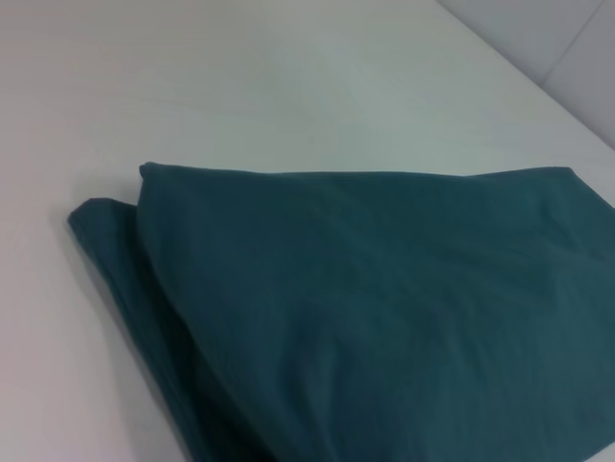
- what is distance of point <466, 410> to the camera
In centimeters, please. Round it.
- About 25 centimeters.
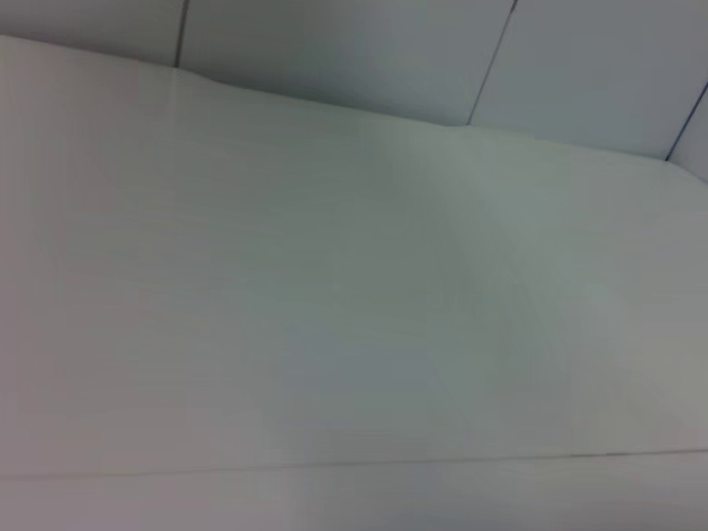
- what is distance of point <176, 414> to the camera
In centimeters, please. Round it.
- About 34 centimeters.
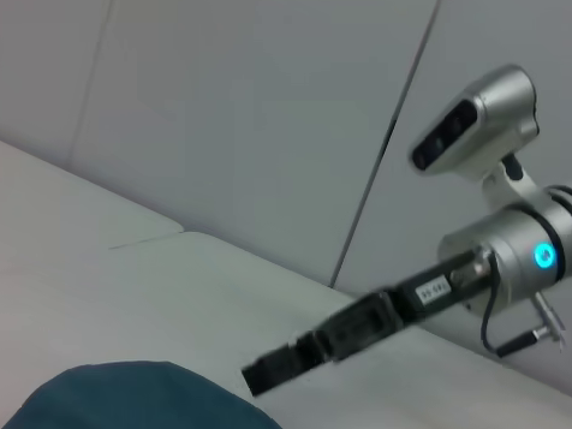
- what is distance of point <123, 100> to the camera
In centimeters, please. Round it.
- About 92 centimeters.
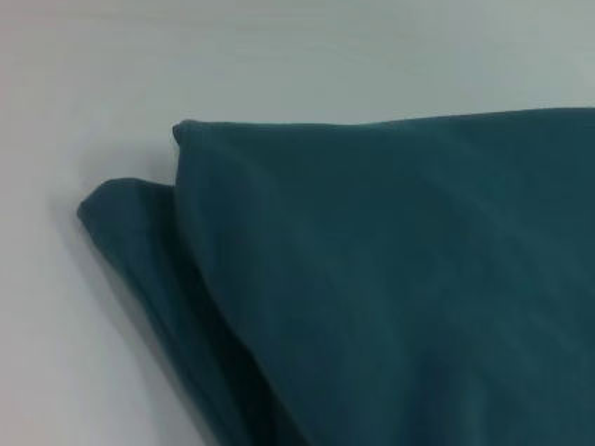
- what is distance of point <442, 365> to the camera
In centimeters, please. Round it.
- About 24 centimeters.
